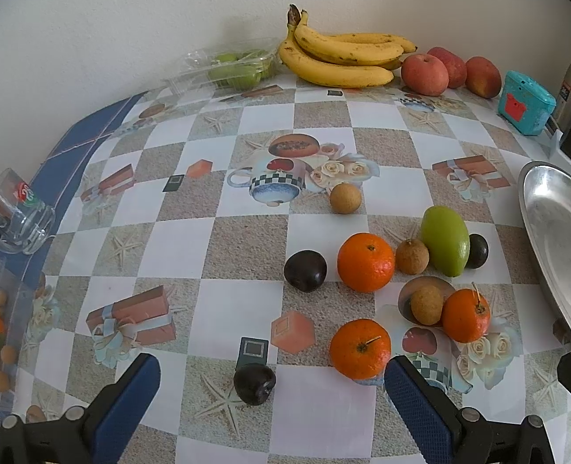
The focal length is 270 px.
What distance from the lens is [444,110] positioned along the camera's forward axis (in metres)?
0.310

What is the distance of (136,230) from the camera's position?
25.0cm

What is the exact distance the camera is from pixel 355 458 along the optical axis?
121 millimetres

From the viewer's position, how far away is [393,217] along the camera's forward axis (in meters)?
0.221

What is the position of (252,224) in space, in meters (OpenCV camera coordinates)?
(-0.028, -0.007, 0.233)

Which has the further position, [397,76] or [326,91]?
[397,76]

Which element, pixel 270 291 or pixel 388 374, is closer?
pixel 388 374

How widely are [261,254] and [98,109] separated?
2.060 feet

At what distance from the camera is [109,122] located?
43.5 cm

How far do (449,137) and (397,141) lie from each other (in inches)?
3.08

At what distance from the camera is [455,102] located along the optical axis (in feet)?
1.076

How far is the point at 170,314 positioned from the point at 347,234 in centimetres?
15.6

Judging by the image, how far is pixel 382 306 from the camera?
179 millimetres

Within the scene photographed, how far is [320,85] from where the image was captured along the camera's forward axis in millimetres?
369

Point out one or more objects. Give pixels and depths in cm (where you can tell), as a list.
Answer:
- stemmed tangerine (465, 318): 13.8 cm
- checkered picture-print tablecloth (221, 248): 22.3 cm
- wall (133, 25)
- small tan longan (412, 256): 17.5 cm
- dark round plum (477, 251): 17.3 cm

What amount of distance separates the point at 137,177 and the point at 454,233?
33.7 cm

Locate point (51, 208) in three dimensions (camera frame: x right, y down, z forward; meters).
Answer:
(-0.358, -0.055, 0.303)

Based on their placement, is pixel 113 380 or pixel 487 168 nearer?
pixel 113 380
